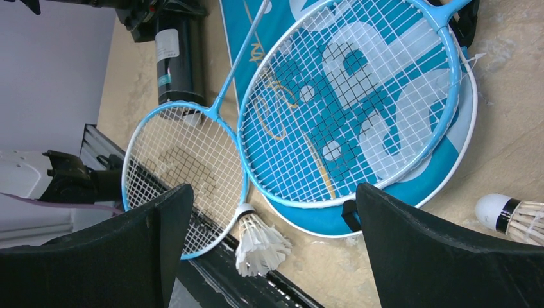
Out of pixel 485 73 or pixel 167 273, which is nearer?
pixel 167 273

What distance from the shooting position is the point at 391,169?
240 mm

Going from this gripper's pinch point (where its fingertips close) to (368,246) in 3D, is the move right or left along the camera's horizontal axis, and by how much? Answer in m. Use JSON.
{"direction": "right", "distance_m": 0.044}

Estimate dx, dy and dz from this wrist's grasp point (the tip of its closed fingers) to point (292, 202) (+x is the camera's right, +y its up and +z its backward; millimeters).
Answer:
(18, -31, -146)

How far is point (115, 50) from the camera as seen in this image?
65.2 centimetres

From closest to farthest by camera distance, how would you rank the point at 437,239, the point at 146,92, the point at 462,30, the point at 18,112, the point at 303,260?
the point at 437,239
the point at 462,30
the point at 303,260
the point at 146,92
the point at 18,112

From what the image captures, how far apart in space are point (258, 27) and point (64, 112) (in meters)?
0.61

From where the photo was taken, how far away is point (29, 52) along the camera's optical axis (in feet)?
1.98

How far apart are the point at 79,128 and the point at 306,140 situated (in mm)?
700

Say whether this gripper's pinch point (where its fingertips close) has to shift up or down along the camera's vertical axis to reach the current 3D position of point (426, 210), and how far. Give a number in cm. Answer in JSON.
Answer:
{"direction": "down", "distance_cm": 3.0}

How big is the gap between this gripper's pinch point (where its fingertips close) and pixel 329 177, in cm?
13.9

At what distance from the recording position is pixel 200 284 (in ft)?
1.37

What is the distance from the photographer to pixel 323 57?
0.29 m

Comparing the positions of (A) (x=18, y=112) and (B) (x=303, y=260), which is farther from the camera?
(A) (x=18, y=112)

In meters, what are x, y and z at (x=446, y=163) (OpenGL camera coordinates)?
(0.131, -0.004, -0.214)

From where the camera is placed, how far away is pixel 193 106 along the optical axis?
367mm

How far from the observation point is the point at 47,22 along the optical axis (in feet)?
1.99

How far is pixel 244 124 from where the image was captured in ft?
1.16

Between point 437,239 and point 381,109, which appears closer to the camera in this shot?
point 437,239

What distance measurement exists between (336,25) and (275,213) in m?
0.22

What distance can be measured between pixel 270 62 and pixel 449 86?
19.2 centimetres

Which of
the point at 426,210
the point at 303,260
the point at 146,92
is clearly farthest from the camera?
the point at 146,92

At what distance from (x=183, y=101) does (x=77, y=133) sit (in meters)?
0.53

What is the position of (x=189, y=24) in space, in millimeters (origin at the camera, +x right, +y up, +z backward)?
(-130, 198, -409)

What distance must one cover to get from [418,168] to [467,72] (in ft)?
0.26

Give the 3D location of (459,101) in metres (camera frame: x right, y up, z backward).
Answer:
(0.139, 0.043, -0.211)

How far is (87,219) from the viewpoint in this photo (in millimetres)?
703
